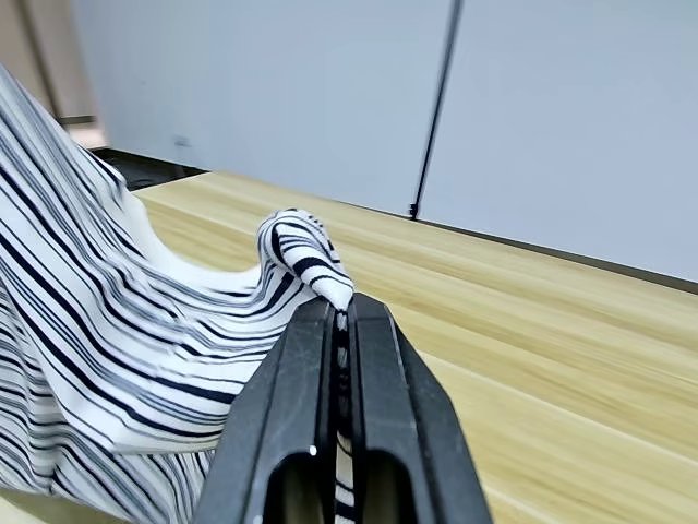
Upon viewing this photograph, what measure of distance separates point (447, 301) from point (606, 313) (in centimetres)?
27.9

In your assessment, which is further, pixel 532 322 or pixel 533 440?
pixel 532 322

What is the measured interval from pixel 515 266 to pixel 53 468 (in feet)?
2.371

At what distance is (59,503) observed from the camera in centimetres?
24.8

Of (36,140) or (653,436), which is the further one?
(653,436)

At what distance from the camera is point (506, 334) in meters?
0.486

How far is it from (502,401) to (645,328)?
0.351m

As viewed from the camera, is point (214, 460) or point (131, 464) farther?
point (131, 464)

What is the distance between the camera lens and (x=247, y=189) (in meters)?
0.904

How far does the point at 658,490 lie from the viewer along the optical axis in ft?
1.000

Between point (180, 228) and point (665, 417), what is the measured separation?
2.637 ft

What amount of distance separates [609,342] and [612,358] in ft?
0.135

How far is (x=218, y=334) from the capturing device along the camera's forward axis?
129 mm

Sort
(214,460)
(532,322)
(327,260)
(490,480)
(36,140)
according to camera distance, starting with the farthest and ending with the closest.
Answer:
(532,322)
(490,480)
(36,140)
(327,260)
(214,460)

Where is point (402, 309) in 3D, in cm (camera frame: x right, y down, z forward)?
(8.4, 4.4, 51.2)

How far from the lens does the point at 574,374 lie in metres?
0.430

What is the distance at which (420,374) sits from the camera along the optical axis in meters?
0.065

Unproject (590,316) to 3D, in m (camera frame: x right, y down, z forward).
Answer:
(0.403, 0.058, 0.553)

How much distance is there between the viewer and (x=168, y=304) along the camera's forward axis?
0.470 ft

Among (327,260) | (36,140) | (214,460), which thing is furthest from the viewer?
(36,140)

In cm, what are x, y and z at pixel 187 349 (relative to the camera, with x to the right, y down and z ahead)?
(-6.2, 2.7, 12.8)

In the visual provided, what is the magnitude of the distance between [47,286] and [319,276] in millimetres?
116

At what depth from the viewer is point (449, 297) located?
55.3 cm
